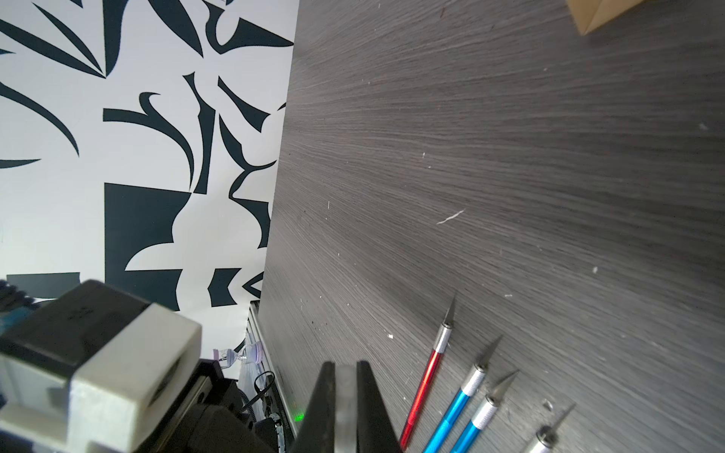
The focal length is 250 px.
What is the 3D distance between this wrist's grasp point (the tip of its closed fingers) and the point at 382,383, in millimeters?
170

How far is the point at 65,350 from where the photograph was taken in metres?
0.071

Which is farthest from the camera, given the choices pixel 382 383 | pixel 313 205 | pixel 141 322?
pixel 313 205

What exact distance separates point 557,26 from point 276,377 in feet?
1.815

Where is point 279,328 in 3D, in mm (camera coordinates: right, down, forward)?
(-134, 176, 479)

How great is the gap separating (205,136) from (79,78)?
185mm

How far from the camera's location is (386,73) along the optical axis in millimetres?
252

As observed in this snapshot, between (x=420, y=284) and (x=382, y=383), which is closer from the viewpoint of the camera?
(x=420, y=284)

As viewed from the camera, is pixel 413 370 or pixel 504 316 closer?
pixel 504 316

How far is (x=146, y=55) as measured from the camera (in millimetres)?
430

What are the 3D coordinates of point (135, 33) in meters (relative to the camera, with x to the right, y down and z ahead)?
(-0.353, -0.301, 0.417)

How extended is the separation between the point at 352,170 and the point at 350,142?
0.033 m

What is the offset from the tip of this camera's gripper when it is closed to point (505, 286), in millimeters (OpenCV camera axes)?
(94, -17, 59)

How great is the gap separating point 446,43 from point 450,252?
149 millimetres

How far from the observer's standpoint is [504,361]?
154 mm

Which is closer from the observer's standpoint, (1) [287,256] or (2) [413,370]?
(2) [413,370]

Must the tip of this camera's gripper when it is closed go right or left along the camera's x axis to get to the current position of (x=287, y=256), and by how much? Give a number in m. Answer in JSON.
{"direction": "left", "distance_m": 0.114}

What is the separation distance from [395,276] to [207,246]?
49.6 centimetres

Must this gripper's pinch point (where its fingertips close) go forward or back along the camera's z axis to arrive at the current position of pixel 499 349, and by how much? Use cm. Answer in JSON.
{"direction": "forward", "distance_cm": 6.2}

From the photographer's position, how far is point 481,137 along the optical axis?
16.8 centimetres

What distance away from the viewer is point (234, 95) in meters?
0.509

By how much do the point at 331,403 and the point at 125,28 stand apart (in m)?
0.603

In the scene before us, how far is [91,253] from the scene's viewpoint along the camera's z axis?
47.0 cm

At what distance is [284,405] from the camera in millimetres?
431

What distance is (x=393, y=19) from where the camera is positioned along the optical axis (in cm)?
24.6

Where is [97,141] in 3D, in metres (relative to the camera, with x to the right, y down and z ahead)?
(-0.431, -0.138, 0.432)

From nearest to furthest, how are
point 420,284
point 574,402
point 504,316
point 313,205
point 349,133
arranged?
1. point 574,402
2. point 504,316
3. point 420,284
4. point 349,133
5. point 313,205
